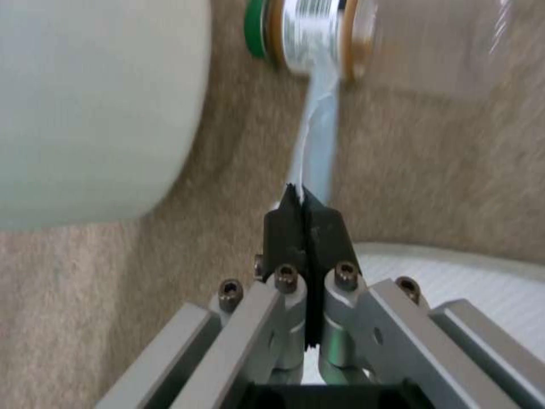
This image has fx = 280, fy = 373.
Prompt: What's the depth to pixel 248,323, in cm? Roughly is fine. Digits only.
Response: 7

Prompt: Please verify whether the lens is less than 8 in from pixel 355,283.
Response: yes

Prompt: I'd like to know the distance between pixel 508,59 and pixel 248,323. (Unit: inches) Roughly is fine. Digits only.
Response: 8

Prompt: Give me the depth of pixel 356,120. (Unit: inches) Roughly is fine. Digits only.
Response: 8

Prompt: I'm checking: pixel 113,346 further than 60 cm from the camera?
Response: no

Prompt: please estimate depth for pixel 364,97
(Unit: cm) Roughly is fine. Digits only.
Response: 21

